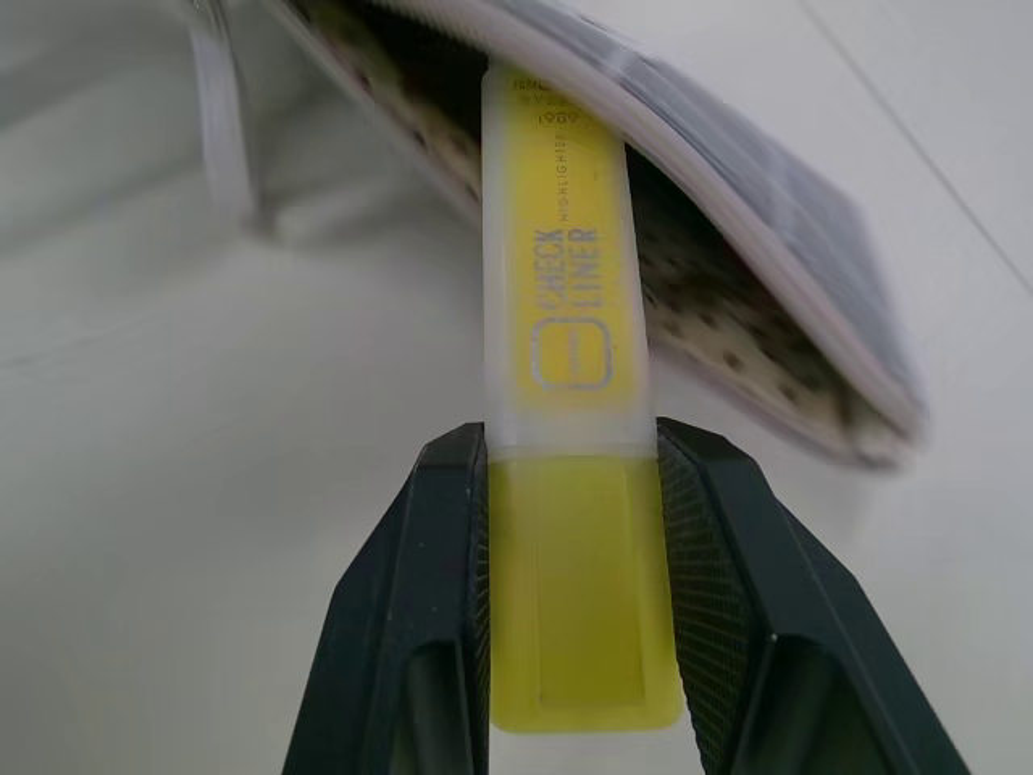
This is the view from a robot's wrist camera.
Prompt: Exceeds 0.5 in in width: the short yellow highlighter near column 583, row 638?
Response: Yes

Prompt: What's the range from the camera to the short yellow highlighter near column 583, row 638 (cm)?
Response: About 8 cm

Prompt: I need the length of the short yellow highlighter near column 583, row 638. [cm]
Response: About 9 cm

